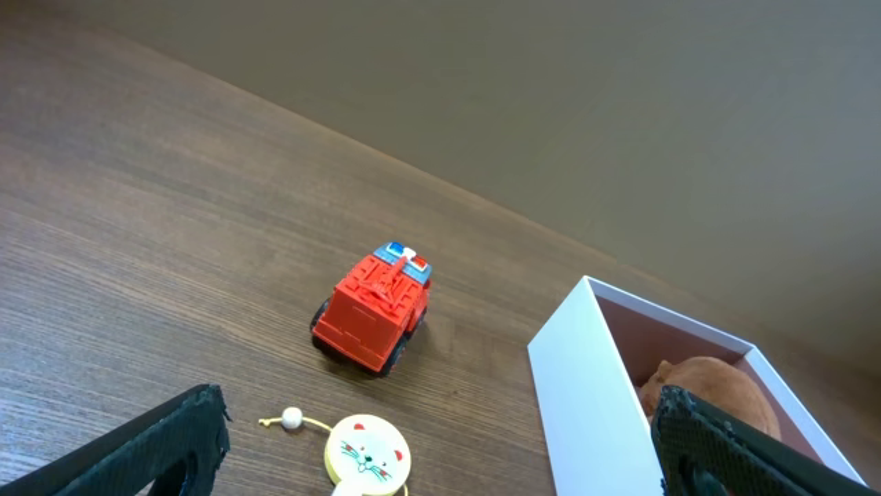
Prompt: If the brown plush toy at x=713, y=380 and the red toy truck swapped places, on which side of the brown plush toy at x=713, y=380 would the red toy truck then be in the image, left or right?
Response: Right

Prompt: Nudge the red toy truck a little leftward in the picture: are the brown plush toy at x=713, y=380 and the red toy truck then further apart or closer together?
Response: Further apart

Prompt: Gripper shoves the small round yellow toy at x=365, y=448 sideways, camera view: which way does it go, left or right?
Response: Left

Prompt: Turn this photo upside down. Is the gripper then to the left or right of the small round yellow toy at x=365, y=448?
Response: Left

